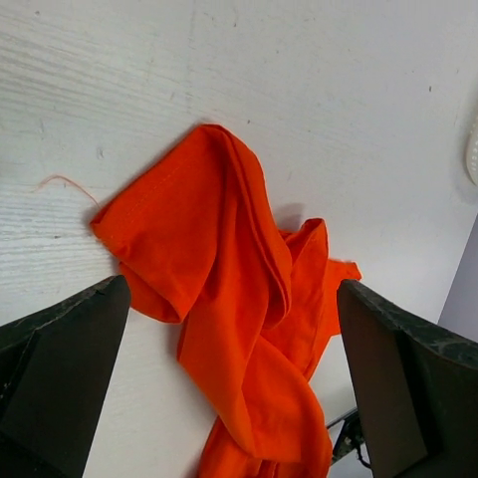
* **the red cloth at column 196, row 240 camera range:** 10.1 in
